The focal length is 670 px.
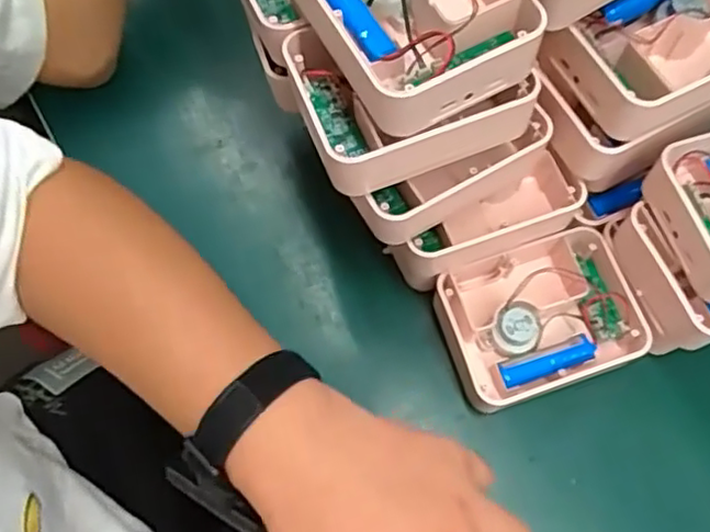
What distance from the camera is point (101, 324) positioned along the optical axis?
39.3cm

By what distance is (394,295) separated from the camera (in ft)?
1.649

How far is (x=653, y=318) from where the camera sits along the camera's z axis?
1.446 ft

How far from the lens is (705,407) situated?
1.486 ft

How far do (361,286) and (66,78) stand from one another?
28.3 centimetres

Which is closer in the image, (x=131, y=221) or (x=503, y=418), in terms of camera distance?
(x=131, y=221)

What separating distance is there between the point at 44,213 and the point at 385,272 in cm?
23.2

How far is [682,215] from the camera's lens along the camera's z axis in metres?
0.396

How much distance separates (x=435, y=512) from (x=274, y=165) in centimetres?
30.3

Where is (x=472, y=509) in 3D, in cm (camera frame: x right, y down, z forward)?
(6.2, 12.5, 35.2)

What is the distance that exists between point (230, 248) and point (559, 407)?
272 millimetres

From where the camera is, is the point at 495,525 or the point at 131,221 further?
the point at 131,221

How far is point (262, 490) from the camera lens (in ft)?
1.096

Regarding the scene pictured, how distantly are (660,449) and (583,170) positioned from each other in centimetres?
19.6

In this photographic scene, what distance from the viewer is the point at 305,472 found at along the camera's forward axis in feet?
1.083

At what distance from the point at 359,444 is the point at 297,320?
17.4 cm

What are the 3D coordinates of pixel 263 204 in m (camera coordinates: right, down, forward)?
(-0.069, -0.049, 0.530)

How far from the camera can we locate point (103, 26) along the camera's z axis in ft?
1.675

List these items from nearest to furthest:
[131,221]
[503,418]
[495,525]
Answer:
[495,525] < [131,221] < [503,418]

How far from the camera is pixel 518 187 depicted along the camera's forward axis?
0.471 m

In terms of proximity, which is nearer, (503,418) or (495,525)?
(495,525)

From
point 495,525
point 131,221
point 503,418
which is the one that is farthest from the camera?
point 503,418

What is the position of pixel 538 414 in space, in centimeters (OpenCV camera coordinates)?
(12.9, 10.2, 46.5)
